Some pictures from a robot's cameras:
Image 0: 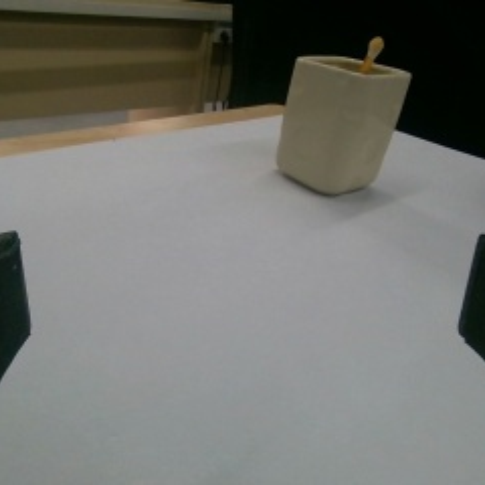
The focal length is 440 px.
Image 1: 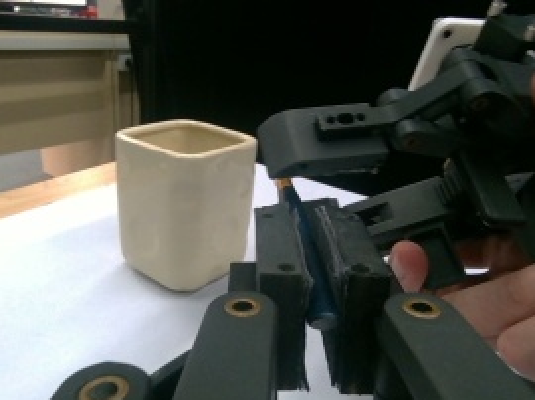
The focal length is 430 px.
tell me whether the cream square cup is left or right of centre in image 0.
Right
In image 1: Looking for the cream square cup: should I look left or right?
Left
